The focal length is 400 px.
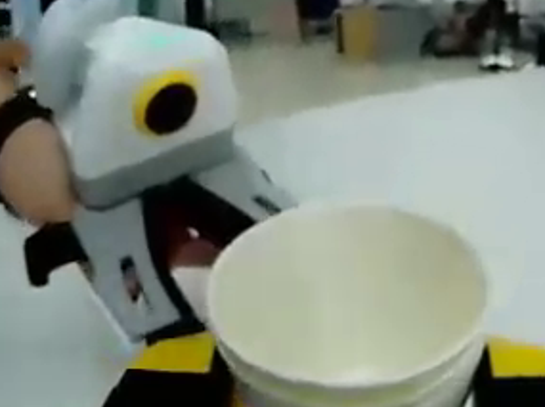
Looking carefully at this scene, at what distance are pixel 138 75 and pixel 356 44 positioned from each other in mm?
5157

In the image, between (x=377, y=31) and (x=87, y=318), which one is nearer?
(x=87, y=318)

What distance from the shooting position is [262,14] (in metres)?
5.42

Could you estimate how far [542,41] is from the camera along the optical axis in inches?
131.93

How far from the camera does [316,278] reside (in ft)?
0.40

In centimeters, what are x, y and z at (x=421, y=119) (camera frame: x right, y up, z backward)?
(21.3, 12.0, -54.6)

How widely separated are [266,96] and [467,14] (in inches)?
120.01

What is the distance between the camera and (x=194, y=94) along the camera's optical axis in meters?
0.15

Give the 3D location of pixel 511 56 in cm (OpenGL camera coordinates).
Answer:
(286.2, 177.0, -405.9)

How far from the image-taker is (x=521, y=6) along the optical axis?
3.93 metres

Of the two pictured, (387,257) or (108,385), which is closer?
(387,257)

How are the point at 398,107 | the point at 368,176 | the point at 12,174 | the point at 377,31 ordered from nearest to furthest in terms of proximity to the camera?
the point at 12,174, the point at 368,176, the point at 398,107, the point at 377,31

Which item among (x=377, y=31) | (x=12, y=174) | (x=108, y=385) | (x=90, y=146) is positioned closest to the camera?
(x=90, y=146)

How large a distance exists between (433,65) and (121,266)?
16.620ft

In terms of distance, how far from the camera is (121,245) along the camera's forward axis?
157 millimetres

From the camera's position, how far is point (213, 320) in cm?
9.3

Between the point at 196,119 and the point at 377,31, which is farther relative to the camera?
the point at 377,31

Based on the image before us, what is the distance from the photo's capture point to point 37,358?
23.0 cm

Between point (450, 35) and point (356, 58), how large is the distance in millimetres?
1354

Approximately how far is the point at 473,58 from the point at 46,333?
5476 millimetres

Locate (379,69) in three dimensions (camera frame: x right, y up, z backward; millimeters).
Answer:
(1268, 1614, -4576)

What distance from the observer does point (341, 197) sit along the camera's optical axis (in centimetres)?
37.4

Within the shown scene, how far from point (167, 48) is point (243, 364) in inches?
4.40
